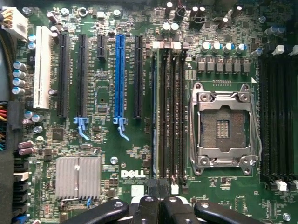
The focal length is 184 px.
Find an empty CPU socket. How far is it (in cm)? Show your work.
Position in the image: (223, 126)
Endpoints: (222, 91), (223, 167)
Apparent span = √((223 - 222)² + (167 - 91)²) = 76 px
Real span ≈ 8.5 cm
Distance = focal length · real span / apparent span = 184 · 8.5 / 76 = 20.6 cm
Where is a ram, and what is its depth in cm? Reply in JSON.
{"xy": [155, 117], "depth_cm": 19.0}
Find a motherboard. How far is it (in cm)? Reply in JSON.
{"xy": [107, 154], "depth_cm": 20.2}
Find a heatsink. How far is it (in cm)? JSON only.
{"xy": [78, 177], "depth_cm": 19.2}
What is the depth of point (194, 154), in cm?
20.4
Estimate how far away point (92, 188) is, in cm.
19.3
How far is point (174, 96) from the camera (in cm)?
20.7
